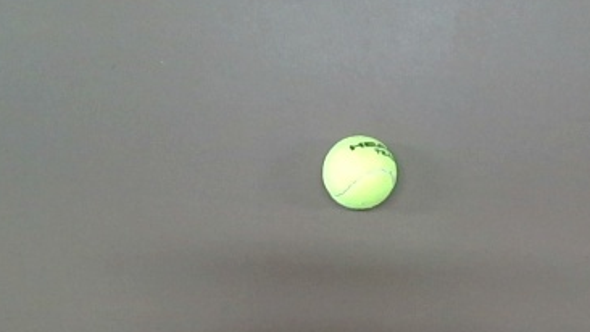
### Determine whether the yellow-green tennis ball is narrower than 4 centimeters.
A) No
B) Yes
A) No

